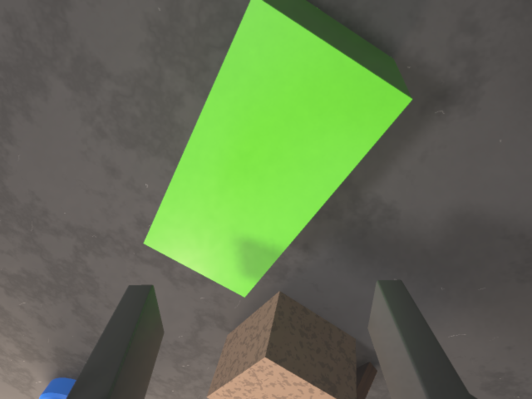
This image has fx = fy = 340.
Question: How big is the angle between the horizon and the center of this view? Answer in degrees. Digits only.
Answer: 54

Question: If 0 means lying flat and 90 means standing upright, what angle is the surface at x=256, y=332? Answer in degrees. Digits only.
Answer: 90

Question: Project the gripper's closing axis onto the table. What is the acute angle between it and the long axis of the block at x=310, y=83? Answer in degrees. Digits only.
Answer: 61

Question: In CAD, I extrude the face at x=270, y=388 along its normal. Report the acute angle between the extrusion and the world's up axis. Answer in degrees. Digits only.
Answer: 0

